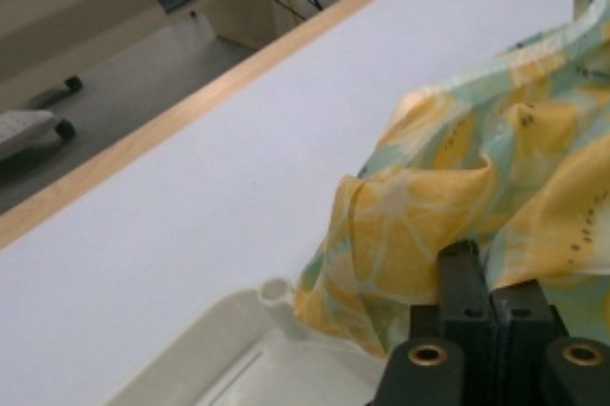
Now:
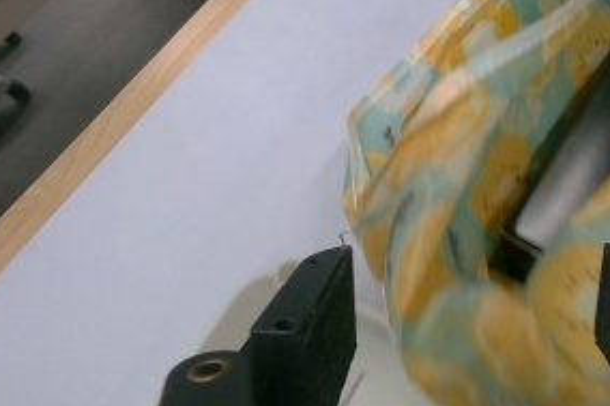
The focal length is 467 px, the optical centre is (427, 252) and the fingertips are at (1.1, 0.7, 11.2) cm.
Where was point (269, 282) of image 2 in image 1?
[251, 296]
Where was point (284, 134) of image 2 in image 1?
[300, 164]
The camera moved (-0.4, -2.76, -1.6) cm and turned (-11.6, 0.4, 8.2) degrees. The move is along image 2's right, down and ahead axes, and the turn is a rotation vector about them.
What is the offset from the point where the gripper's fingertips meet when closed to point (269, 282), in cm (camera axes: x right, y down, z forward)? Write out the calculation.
Same point in image 1: (251, 296)
Lens distortion: small
Without the rotation = (251, 296) rotated by (11.6, -0.4, -8.2) degrees = (249, 226)
Disparity in y = 226 - 282 = -56 px
Pixels from centre = 226 - 252 = -26 px
Depth = (focal length × move down - pixels from centre × move ahead) / disparity = (467 × (-2.76) - (-26) × (-1.6)) / (-56) = (-1288.92 - 41.6) / (-56) = -1330.52 / (-56) = 23.8 cm
Right of the camera = (x - centre x) × depth / focal length = (269 - 427) × 23.8 / 467 = -8.1 cm
Down from the camera = (y - centre y) × depth / focal length = (282 - 252) × 23.8 / 467 = 1.5 cm
Offset = (right, down, depth) - fingertips = (-8.1, 1.5, 23.8) - (1.1, 0.7, 11.2) = (-9.2, 0.8, 12.6) cm
Between the fingers? no
